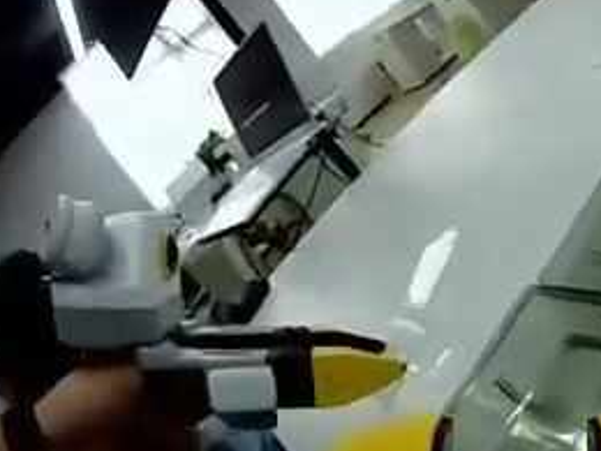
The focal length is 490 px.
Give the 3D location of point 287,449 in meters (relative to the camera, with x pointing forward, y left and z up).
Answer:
(0.434, 0.027, -0.208)

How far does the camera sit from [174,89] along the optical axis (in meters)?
4.46

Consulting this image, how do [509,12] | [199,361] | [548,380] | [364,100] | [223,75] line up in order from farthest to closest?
1. [364,100]
2. [509,12]
3. [223,75]
4. [548,380]
5. [199,361]

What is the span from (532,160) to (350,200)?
0.41 metres

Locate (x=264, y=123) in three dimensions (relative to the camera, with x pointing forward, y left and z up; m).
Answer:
(1.091, 0.088, 0.222)

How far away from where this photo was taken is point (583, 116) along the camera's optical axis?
0.46m

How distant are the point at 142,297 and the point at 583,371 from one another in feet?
0.80

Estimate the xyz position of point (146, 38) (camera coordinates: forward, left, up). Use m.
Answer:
(1.024, 0.382, 0.397)

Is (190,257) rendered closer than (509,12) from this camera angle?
Yes

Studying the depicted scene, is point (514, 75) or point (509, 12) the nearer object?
point (514, 75)

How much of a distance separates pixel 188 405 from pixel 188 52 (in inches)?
184.32

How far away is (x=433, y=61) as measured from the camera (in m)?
4.49

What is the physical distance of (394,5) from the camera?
4.91 metres

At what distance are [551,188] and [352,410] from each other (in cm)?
27.2

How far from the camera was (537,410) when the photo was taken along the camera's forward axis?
24.8 centimetres

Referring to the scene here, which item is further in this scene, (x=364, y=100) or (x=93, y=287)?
(x=364, y=100)

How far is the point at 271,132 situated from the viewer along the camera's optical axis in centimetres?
108.9

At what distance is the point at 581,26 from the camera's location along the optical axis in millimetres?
681

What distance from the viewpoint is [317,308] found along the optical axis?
61.3 cm

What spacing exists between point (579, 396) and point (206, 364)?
20.0 centimetres

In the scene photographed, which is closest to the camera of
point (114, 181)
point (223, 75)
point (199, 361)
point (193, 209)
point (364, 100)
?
point (199, 361)

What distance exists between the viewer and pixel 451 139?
705mm

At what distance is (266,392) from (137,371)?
6.8 centimetres
